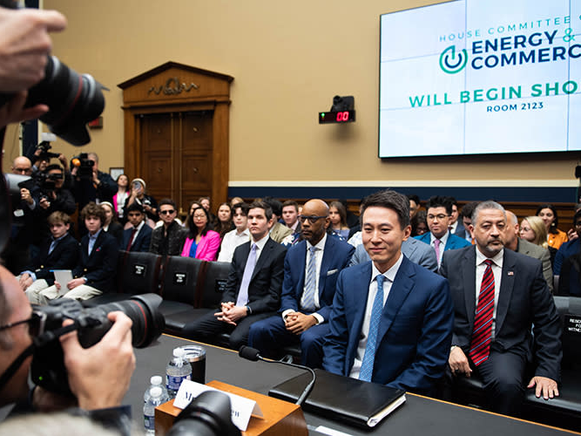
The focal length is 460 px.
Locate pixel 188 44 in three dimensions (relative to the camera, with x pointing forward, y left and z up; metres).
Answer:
(7.76, 1.72, 2.93)

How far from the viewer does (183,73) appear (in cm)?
773

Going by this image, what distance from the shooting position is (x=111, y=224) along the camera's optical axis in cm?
569

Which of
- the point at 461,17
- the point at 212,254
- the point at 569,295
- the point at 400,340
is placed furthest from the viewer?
the point at 461,17

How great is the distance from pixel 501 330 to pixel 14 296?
2.34 meters

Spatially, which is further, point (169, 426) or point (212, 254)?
point (212, 254)

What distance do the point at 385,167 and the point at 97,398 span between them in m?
5.97

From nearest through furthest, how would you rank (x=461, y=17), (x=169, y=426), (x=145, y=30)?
(x=169, y=426)
(x=461, y=17)
(x=145, y=30)

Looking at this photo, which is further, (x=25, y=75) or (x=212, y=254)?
(x=212, y=254)

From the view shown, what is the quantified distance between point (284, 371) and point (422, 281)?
0.76m

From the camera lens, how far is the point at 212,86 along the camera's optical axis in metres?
7.51

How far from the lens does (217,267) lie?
3870 millimetres

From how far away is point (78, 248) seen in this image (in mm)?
4558

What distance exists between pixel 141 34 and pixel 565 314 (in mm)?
7988

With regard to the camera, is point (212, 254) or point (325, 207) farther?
point (212, 254)

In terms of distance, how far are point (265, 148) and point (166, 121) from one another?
2.04 metres

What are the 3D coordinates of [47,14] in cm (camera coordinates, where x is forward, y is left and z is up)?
(58, 31, 26)

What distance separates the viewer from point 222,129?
294 inches

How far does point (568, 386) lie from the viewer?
2.21m

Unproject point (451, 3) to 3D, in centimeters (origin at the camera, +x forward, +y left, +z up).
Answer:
(574, -203, 270)

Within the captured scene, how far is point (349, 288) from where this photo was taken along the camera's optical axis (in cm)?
224

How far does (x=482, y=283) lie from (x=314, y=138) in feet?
15.2

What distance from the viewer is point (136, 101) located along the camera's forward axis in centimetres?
811
